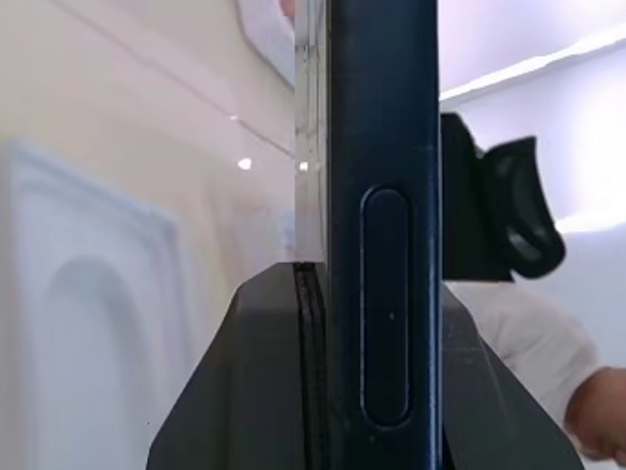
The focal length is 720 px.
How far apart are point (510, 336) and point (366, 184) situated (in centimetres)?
118.2

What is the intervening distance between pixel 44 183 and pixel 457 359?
179 millimetres

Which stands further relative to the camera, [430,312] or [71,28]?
[71,28]

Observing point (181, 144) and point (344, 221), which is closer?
point (344, 221)

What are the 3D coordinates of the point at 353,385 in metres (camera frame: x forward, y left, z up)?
(0.059, -0.003, -0.012)

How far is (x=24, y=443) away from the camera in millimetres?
179

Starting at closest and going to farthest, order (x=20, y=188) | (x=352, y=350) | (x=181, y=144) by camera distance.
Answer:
(x=352, y=350)
(x=20, y=188)
(x=181, y=144)

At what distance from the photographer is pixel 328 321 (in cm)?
6.1

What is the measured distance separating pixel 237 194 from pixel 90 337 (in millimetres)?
180

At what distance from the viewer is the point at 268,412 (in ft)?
0.224

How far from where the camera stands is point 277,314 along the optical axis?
0.077 m

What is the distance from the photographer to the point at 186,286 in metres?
0.293

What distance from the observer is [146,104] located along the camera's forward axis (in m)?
0.315

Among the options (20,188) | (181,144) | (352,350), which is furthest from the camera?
(181,144)

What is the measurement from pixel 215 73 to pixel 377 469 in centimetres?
37.9

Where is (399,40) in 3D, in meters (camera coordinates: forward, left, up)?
(0.060, -0.007, 0.016)

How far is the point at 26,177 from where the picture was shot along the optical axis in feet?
0.699

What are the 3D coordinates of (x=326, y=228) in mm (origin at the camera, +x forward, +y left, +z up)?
(61, -1, 1)

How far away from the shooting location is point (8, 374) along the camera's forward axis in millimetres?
182

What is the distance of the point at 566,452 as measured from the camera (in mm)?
69

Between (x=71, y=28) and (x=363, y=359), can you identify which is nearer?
(x=363, y=359)

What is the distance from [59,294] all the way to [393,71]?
0.570 feet

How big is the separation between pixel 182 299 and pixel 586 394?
3.420 feet
